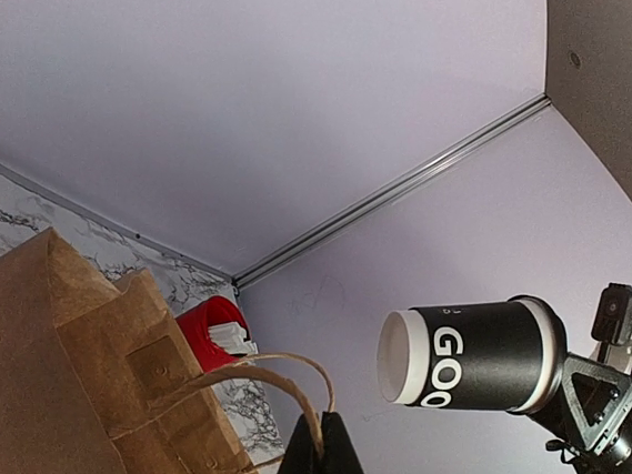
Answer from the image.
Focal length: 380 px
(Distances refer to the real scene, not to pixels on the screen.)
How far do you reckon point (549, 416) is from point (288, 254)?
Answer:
76.7 centimeters
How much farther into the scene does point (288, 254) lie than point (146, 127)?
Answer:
42.8 centimeters
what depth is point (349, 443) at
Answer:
7.6 centimeters
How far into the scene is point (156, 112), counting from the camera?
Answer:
51.6 centimeters
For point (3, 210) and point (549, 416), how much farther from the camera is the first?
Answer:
16.9 centimeters
